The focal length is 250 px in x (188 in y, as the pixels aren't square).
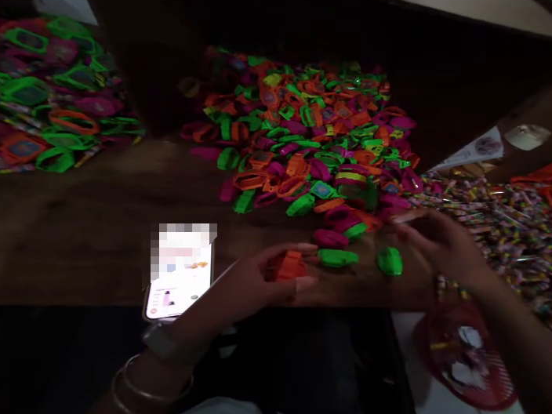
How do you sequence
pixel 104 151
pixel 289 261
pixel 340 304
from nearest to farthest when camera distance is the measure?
pixel 289 261
pixel 340 304
pixel 104 151

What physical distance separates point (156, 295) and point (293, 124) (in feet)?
1.591

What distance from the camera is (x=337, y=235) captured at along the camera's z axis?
0.391m

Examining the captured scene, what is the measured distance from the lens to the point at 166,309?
0.320 metres

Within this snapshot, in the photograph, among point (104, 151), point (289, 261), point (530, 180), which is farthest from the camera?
point (530, 180)

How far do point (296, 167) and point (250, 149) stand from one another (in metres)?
0.111

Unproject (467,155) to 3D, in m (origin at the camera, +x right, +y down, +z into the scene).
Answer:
(0.430, -0.152, 0.499)

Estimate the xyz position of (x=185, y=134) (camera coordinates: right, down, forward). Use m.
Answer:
(-0.171, -0.185, 0.479)

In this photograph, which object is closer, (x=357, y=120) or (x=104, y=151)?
(x=104, y=151)

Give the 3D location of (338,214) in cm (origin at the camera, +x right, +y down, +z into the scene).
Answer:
(12.0, 1.9, 46.5)

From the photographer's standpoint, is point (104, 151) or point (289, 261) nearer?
point (289, 261)

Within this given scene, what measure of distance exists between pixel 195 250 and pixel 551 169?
76.6cm

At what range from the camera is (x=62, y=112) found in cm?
36.2

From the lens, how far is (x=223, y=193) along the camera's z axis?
412 millimetres

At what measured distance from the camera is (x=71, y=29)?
0.435 m

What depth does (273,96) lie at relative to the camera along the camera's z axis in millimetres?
504

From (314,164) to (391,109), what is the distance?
0.326 metres

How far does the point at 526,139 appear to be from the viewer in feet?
1.463

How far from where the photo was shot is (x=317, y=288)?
14.89 inches

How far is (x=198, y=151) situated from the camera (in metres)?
0.468

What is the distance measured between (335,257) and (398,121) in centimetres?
44.1

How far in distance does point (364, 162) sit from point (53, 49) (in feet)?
1.967

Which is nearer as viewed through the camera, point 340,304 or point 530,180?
point 340,304
